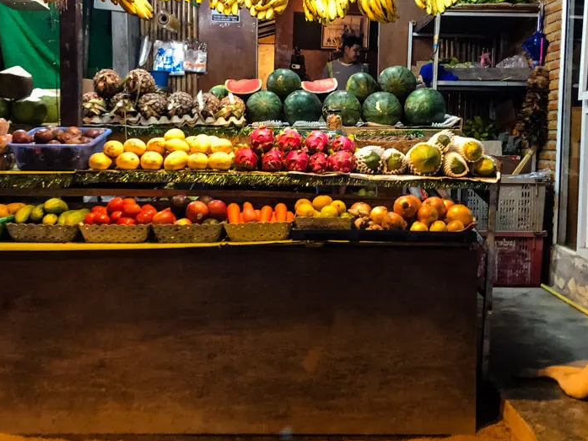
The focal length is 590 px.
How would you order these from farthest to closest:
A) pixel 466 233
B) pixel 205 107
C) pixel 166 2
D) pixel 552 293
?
pixel 166 2 → pixel 552 293 → pixel 205 107 → pixel 466 233

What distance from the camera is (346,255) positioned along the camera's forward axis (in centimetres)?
338

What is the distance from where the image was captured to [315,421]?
11.4 ft

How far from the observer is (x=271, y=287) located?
341 centimetres

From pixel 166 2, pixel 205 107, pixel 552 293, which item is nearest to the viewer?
pixel 205 107

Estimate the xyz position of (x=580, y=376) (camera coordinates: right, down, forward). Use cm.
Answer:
(167, 91, 347)

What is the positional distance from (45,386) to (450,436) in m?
2.33

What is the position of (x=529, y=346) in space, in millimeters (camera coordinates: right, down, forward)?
(1730, 920, 4367)

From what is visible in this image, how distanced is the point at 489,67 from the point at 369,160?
396 cm

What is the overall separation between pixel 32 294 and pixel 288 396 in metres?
1.56

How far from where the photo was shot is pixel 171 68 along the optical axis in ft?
26.1

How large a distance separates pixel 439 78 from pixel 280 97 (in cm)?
266

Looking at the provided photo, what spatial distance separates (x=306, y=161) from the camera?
354cm

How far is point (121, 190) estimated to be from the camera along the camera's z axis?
398cm

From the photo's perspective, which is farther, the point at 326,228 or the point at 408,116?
the point at 408,116

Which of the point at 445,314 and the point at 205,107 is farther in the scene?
the point at 205,107

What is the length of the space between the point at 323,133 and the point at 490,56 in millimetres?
5048

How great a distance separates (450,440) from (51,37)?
645cm

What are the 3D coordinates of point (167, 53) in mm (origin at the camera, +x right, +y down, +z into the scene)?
(-1698, -2246, 7907)

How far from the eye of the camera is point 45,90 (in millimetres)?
5166

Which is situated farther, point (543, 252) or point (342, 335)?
point (543, 252)

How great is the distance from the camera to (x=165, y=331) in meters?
3.43

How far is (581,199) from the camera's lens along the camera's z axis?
5.64 metres
